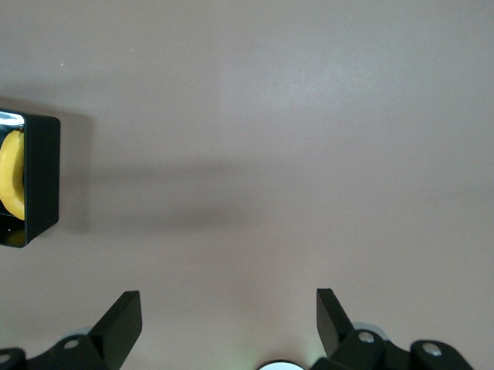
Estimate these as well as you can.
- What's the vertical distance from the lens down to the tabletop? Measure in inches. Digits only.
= 22.8
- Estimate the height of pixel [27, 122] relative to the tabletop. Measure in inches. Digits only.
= 4.1
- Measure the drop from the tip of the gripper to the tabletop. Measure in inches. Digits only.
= 17.1
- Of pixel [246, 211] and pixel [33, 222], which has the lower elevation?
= pixel [246, 211]
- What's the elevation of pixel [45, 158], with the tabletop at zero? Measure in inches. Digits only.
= 2.3
